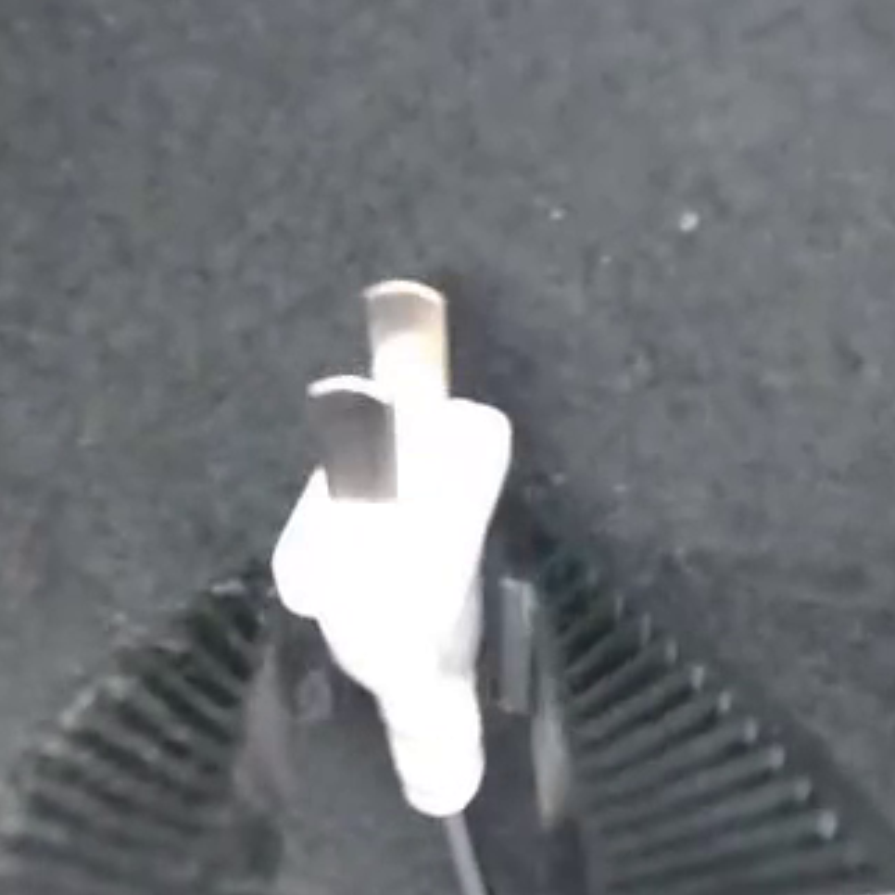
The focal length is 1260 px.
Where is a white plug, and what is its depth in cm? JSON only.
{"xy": [379, 548], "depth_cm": 10.6}
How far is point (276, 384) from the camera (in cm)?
11.0
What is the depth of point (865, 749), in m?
0.125
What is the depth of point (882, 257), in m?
0.103
